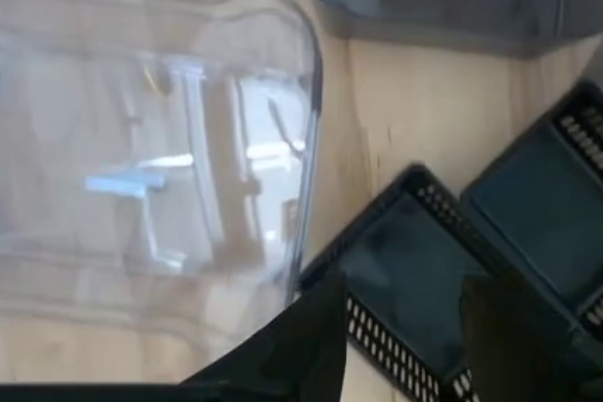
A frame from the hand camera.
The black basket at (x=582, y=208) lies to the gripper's right.
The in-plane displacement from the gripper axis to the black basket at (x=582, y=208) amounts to 16 centimeters to the right and 6 centimeters down.
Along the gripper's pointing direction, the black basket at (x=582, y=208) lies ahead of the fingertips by 23 centimeters.
